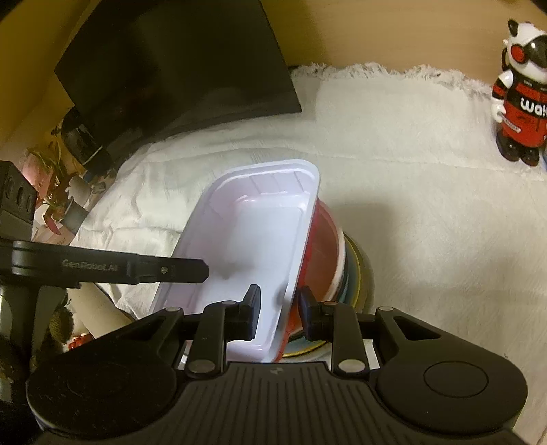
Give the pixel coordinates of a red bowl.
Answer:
(325,246)

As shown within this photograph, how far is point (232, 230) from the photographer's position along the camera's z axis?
0.685 feet

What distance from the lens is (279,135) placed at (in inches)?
18.12

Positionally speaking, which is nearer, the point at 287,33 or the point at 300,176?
the point at 300,176

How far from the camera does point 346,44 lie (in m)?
0.37

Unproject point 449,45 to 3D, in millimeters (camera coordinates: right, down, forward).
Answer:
(293, -314, 273)

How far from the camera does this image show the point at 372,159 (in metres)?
0.39

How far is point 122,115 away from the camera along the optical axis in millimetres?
574

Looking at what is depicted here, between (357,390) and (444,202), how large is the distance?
34.8 cm

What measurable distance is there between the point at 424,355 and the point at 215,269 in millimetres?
166

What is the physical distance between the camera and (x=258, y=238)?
7.81 inches

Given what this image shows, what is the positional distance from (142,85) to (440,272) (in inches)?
26.44

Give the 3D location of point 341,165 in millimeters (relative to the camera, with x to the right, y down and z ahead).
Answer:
(106, -108, 411)

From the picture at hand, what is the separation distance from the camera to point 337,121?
42.0 centimetres

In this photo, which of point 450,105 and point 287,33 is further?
point 287,33

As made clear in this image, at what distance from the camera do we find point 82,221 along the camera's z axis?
679 millimetres

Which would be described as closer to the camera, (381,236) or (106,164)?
(381,236)

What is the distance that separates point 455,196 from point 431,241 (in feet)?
0.28
